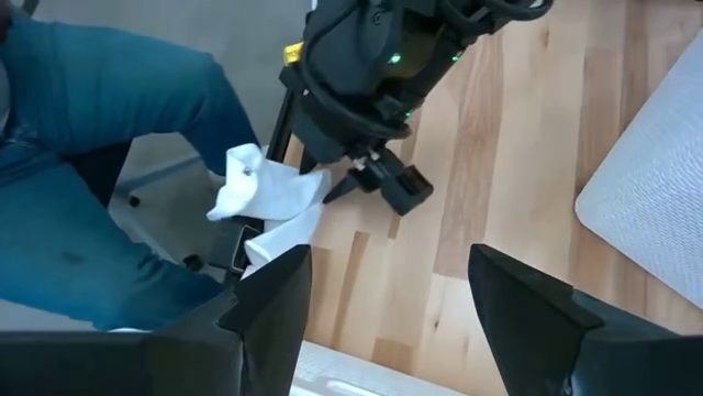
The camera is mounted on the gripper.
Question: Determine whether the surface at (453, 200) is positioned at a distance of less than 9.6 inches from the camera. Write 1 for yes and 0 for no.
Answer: 0

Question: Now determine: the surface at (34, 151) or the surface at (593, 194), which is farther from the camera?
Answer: The surface at (34, 151).

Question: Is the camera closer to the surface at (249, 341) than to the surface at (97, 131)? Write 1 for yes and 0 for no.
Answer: 1

